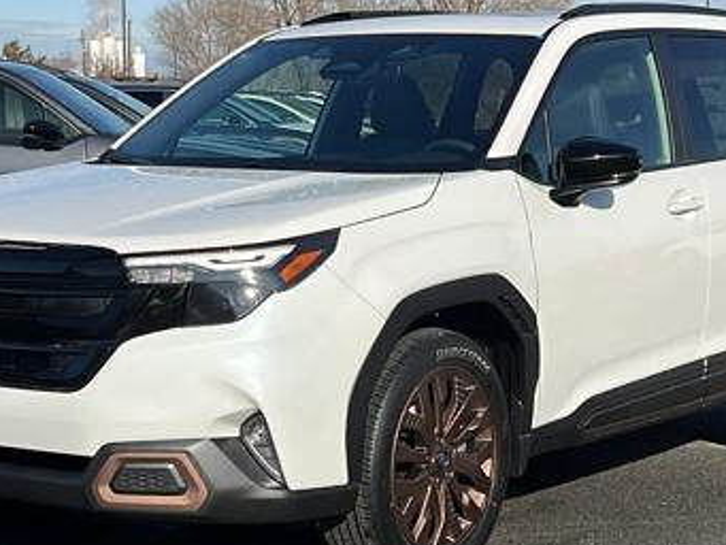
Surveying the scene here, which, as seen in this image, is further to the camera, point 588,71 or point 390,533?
point 588,71

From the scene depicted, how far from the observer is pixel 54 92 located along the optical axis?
1093cm

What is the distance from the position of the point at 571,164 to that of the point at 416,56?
0.88 m

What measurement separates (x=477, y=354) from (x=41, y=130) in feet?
11.6

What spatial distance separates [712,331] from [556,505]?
903 millimetres

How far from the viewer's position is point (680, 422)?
23.6 ft

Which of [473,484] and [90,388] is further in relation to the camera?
[473,484]

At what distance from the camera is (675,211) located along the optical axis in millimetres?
5379

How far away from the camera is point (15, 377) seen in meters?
4.04

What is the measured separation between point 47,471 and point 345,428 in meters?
0.84

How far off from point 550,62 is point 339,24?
3.56 feet

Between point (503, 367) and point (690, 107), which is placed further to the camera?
point (690, 107)

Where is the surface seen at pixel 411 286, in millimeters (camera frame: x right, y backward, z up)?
(144, -4273, -41)

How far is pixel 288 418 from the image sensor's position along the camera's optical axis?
3.96 meters

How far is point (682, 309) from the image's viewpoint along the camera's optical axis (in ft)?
17.8

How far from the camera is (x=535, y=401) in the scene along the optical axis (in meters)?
4.83

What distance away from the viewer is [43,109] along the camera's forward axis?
10854mm

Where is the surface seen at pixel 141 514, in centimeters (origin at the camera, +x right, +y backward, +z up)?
(-61, -396, -66)

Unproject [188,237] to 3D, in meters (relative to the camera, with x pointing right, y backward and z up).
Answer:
(-0.48, -3.96, 0.10)

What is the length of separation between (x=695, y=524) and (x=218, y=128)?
232cm

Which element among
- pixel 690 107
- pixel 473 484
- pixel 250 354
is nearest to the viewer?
pixel 250 354

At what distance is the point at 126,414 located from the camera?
3909mm

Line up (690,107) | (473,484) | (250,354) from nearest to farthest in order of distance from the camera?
(250,354) < (473,484) < (690,107)
